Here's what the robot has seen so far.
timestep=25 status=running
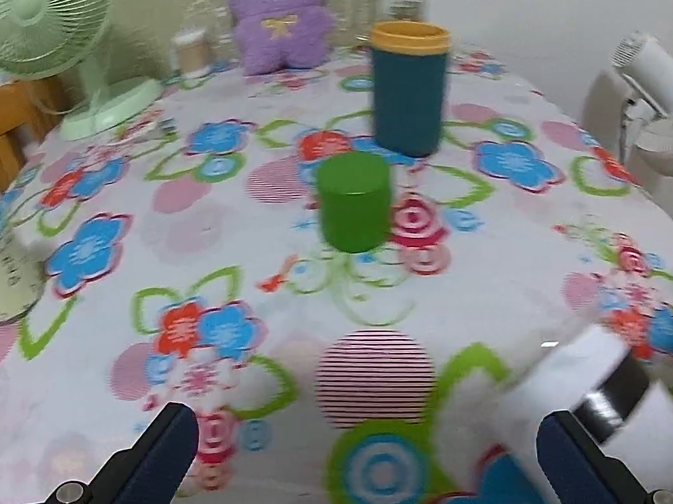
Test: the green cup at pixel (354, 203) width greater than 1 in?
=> yes
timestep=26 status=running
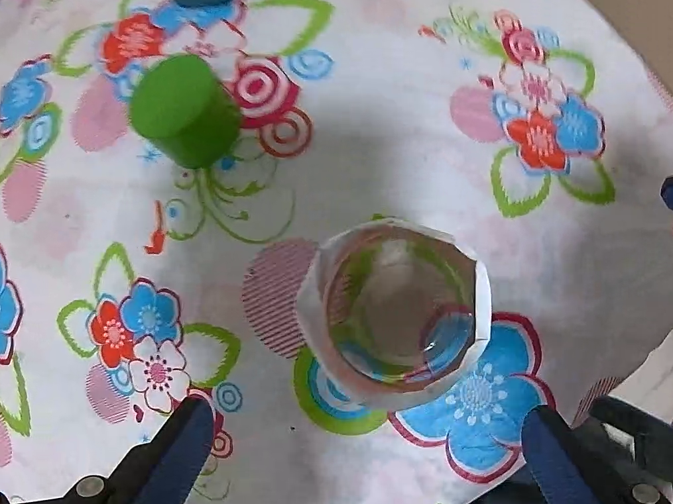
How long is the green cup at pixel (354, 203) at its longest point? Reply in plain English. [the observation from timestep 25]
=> Tip to tip, the green cup at pixel (354, 203) measures about 2.6 in.
